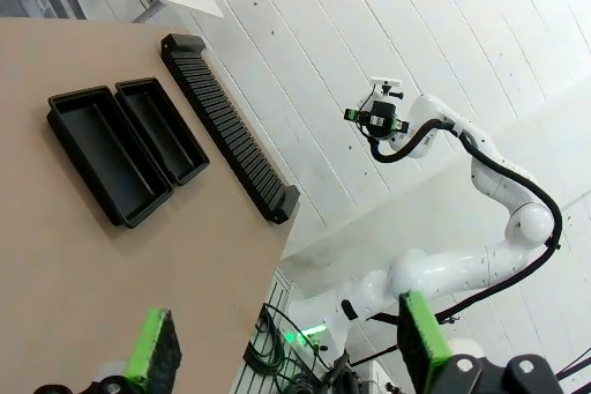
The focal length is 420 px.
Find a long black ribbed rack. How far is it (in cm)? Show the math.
Pixel: (275, 200)
Opposite edges: (172, 35), (289, 217)
Span in pixels = √((289 - 172)² + (217 - 35)²) = 216 px
Actual span ≈ 47.0 cm
Depth = focal length × actual span / span in pixels = 420 × 47.0 / 216 = 91.4 cm
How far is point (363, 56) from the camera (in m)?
1.90
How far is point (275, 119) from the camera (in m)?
2.04
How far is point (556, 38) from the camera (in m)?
1.69
